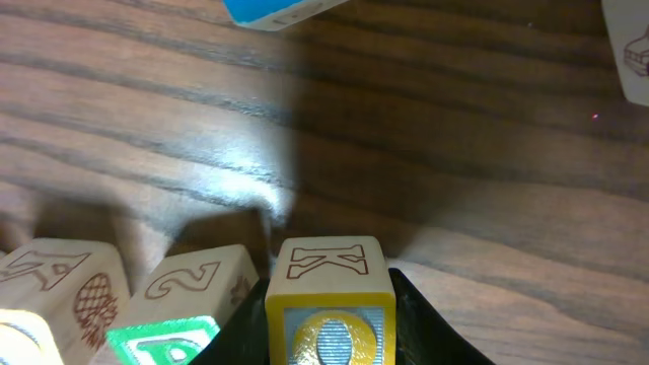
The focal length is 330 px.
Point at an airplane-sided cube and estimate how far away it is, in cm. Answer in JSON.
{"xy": [330, 295], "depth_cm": 7.5}
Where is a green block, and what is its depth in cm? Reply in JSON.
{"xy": [165, 343], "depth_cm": 8.1}
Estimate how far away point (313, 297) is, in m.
0.075
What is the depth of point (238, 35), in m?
0.081
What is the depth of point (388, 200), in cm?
9.6
